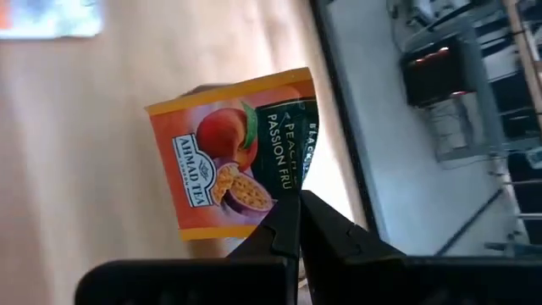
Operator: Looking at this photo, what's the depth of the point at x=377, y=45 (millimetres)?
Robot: 2135
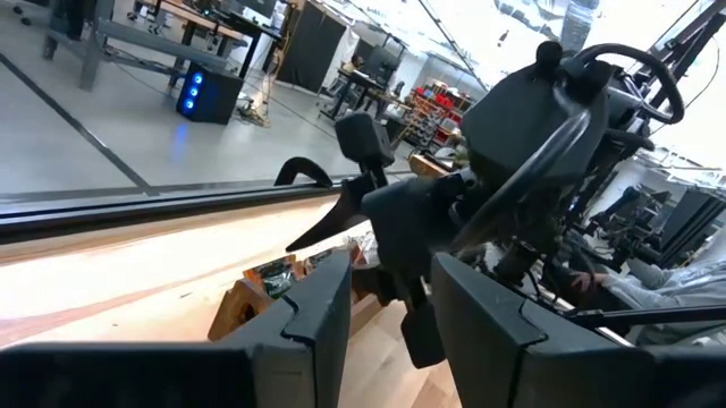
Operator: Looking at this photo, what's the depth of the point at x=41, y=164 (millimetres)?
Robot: 1609
